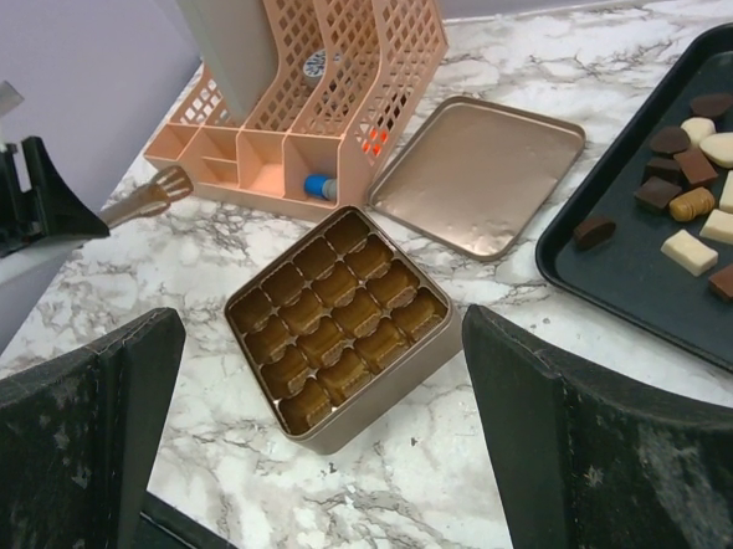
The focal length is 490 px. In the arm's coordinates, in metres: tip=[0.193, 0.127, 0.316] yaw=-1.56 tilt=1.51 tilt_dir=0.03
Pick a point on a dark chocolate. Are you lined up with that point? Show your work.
Dark chocolate: pixel (596, 229)
Spot straight below the gripper: (491, 493)
Error right in the image: about 0.135 m
Error up in the image: about 0.199 m
Image right, in the arm's axes = (cos(yaw), sin(yaw)) = (cos(-1.56), sin(-1.56)) = (0.011, -1.000)
Image up, in the arm's axes = (-sin(yaw), cos(yaw)) = (1.000, 0.011)
Move = error right * image right + error up * image up = 0.135 * (0.011, -1.000) + 0.199 * (1.000, 0.011) = (0.200, -0.133) m
Target = tip + move = (0.193, 0.127) + (0.200, -0.133) = (0.393, -0.006) m
Distance to move = sqrt(0.200^2 + (-0.133)^2) = 0.240 m
Lined up (within 0.02 m)? 0.240 >= 0.02, so no
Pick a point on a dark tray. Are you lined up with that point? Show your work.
Dark tray: pixel (624, 276)
Spot straight below the gripper: (491, 493)
Error right in the image: about 0.145 m
Error up in the image: about 0.158 m
Image right, in the arm's axes = (cos(yaw), sin(yaw)) = (cos(-1.56), sin(-1.56)) = (0.011, -1.000)
Image up, in the arm's axes = (-sin(yaw), cos(yaw)) = (1.000, 0.011)
Move = error right * image right + error up * image up = 0.145 * (0.011, -1.000) + 0.158 * (1.000, 0.011) = (0.160, -0.143) m
Target = tip + move = (0.193, 0.127) + (0.160, -0.143) = (0.353, -0.016) m
Distance to move = sqrt(0.160^2 + (-0.143)^2) = 0.215 m
Lined up (within 0.02 m)? 0.215 >= 0.02, so no
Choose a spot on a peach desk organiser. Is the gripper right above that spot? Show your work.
Peach desk organiser: pixel (319, 142)
Spot straight below the gripper: (491, 493)
Error right in the image: about -0.109 m
Error up in the image: about 0.362 m
Image right, in the arm's axes = (cos(yaw), sin(yaw)) = (cos(-1.56), sin(-1.56)) = (0.011, -1.000)
Image up, in the arm's axes = (-sin(yaw), cos(yaw)) = (1.000, 0.011)
Move = error right * image right + error up * image up = -0.109 * (0.011, -1.000) + 0.362 * (1.000, 0.011) = (0.361, 0.113) m
Target = tip + move = (0.193, 0.127) + (0.361, 0.113) = (0.554, 0.240) m
Distance to move = sqrt(0.361^2 + 0.113^2) = 0.378 m
Lined up (within 0.02 m)? 0.378 >= 0.02, so no
